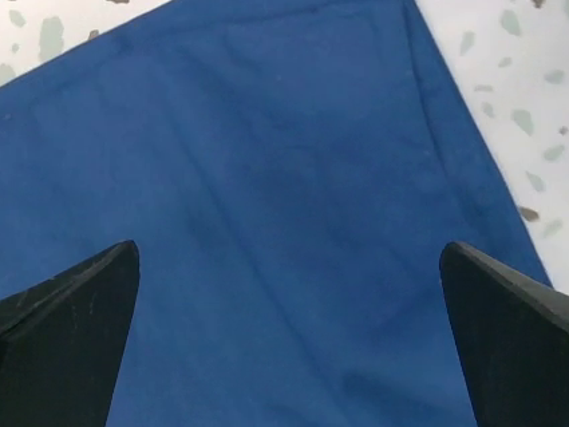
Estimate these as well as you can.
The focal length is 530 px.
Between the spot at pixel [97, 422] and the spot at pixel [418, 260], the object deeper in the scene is the spot at pixel [418, 260].
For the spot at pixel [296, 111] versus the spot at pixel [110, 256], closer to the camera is the spot at pixel [110, 256].
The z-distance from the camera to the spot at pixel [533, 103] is 29.9cm.
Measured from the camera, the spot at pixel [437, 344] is 30.7cm away.
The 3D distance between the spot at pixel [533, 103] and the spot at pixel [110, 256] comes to 26.2cm.
